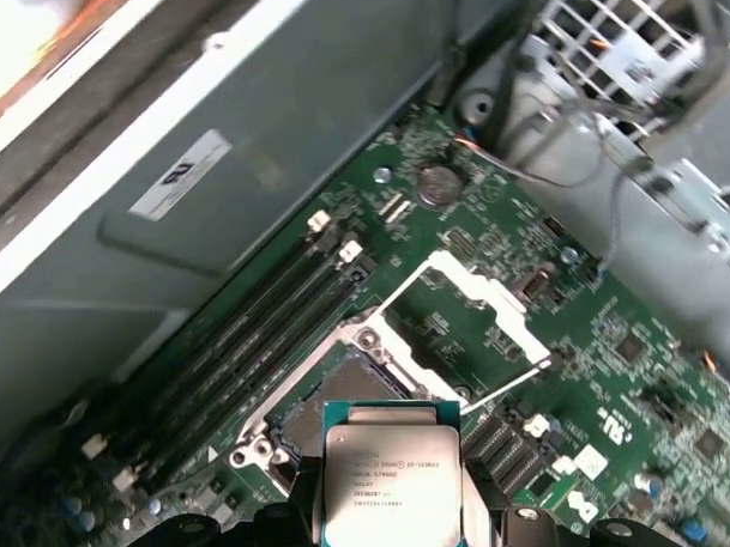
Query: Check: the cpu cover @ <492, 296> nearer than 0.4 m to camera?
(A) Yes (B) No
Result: (A) Yes
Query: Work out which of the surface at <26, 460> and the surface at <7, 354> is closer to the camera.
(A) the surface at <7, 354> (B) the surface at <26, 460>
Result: (A) the surface at <7, 354>
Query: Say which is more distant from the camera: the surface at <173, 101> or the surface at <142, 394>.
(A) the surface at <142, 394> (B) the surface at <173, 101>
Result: (A) the surface at <142, 394>
